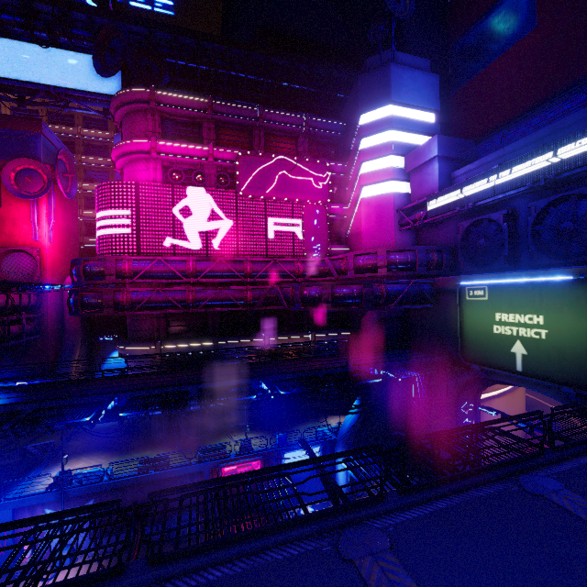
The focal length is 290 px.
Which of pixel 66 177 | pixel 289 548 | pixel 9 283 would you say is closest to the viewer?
pixel 289 548

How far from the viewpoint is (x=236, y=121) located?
29906 mm

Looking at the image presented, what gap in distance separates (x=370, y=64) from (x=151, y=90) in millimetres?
21894

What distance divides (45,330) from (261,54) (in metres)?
39.7

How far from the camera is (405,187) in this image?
2978cm

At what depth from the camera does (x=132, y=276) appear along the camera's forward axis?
2470cm

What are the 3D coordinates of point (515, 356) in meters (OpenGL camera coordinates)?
(12.76, -3.62, -16.91)

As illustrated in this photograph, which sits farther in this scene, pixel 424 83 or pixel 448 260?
pixel 424 83

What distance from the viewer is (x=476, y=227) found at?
22.6 meters

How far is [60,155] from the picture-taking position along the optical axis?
3170cm

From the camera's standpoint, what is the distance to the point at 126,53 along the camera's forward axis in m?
27.2

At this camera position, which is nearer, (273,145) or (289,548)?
(289,548)

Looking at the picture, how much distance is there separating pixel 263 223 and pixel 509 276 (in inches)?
810

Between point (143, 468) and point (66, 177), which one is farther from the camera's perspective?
point (66, 177)

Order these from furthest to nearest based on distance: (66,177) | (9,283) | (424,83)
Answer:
(66,177) > (424,83) > (9,283)

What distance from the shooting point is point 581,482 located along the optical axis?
7316 millimetres

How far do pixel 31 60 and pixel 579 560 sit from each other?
48.8 metres

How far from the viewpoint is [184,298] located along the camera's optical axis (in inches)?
996

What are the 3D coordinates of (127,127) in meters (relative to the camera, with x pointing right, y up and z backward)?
(-15.80, 15.80, -28.02)

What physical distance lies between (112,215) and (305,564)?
2823 cm

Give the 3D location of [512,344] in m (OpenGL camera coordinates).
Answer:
(12.71, -2.96, -17.05)

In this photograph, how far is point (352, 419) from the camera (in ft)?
82.4

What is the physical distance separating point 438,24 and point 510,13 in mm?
13146
